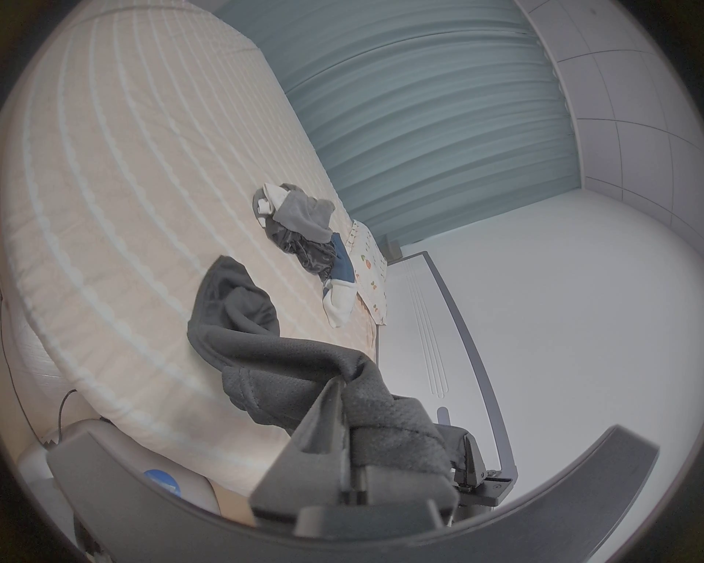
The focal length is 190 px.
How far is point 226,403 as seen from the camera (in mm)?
226

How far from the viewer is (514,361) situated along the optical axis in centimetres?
54.0

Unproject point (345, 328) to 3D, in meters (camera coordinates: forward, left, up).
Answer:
(0.713, 0.021, -0.182)

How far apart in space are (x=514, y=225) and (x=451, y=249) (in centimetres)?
60.6

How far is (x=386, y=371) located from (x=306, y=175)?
98.8 centimetres

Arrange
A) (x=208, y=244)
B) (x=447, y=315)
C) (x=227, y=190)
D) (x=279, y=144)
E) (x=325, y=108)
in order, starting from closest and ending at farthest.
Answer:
(x=208, y=244)
(x=227, y=190)
(x=279, y=144)
(x=447, y=315)
(x=325, y=108)

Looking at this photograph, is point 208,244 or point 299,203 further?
point 299,203

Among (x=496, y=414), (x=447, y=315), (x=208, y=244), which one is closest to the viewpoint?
(x=208, y=244)

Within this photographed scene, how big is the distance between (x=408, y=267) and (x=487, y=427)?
1108 mm

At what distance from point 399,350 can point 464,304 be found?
0.420m

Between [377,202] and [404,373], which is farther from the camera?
[377,202]

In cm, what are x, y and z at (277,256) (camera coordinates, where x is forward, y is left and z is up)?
(47.4, 19.3, 6.6)

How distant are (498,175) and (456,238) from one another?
74.2 centimetres

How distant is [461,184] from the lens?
1.414 metres

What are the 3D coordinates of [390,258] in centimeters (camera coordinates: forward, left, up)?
(159.5, -33.1, 19.0)

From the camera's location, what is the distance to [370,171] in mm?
1460

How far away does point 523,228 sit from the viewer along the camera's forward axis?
1.136m

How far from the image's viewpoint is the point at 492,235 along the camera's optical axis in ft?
4.149

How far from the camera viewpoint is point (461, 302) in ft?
2.977

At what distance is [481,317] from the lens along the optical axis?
77.7 centimetres

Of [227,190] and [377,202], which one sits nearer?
[227,190]

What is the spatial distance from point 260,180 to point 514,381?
3.462ft

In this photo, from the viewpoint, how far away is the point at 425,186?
147.7 centimetres
